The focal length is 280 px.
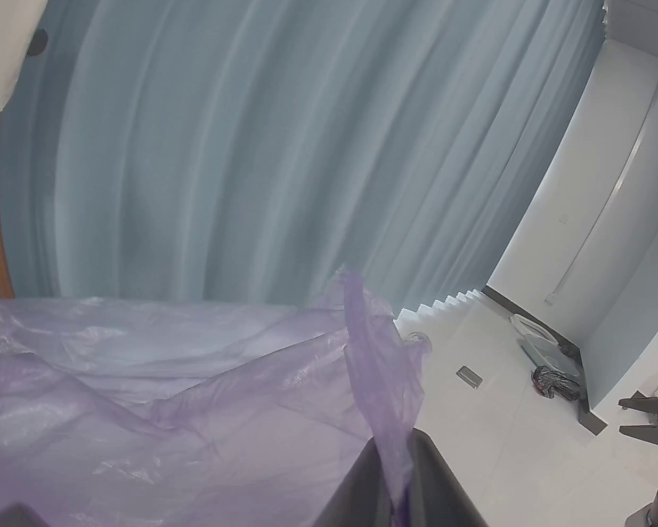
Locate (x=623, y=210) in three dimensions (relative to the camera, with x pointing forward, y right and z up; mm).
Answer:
(1272, 2056, 454)

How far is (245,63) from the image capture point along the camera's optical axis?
1.396 feet

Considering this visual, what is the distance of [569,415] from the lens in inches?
35.78

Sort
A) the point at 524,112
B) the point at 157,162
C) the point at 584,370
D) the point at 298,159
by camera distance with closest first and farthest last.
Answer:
the point at 157,162
the point at 298,159
the point at 524,112
the point at 584,370

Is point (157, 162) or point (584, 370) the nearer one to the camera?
point (157, 162)

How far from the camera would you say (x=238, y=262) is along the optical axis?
604 mm

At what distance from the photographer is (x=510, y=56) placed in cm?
74.9

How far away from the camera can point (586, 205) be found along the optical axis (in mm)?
1472

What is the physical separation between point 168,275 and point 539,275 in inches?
91.33

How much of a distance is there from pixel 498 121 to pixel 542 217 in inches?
49.10

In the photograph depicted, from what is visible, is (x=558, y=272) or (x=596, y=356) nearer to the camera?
(x=596, y=356)

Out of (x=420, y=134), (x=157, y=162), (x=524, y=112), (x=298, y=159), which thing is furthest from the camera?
(x=524, y=112)

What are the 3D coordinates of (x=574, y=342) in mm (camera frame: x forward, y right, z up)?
(1581, 1924, -605)

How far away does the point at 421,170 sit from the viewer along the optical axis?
33.08 inches

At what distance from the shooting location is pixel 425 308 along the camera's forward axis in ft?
4.968

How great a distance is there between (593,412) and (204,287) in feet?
5.539

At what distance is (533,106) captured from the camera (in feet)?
3.369

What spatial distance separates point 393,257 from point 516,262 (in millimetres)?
1512

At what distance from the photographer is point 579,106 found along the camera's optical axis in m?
1.395

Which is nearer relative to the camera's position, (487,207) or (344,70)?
(344,70)

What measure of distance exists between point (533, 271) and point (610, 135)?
4.083ft

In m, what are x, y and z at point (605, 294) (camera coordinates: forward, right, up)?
(1.402, 2.034, -0.183)

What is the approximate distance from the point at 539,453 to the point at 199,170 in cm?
131.5
